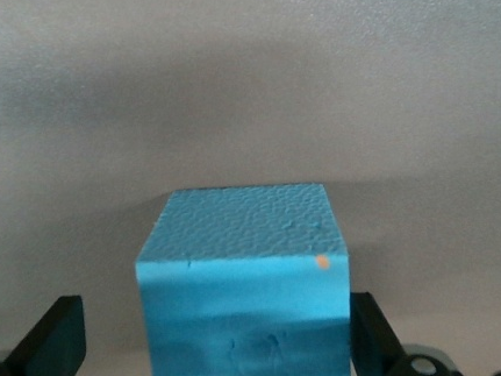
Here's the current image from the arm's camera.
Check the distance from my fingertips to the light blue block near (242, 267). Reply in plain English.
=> From the end effector fingertips to the light blue block near (242, 267) it is 0.050 metres.
